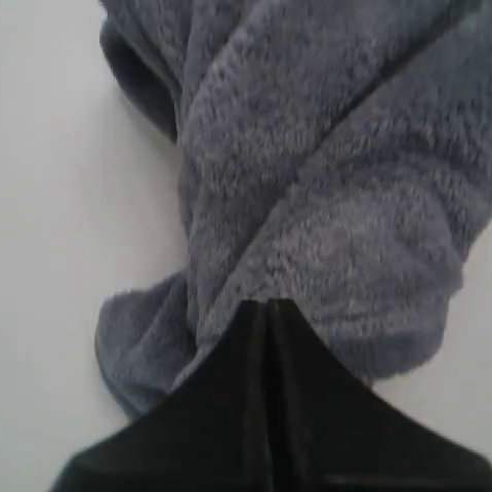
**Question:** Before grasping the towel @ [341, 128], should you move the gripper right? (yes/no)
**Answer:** yes

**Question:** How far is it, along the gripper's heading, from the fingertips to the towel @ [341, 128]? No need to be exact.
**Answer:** Looks like 7 cm.

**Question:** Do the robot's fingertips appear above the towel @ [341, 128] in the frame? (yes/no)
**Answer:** No.

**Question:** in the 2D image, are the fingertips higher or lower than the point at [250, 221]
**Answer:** The fingertips are lower in the 2D image.

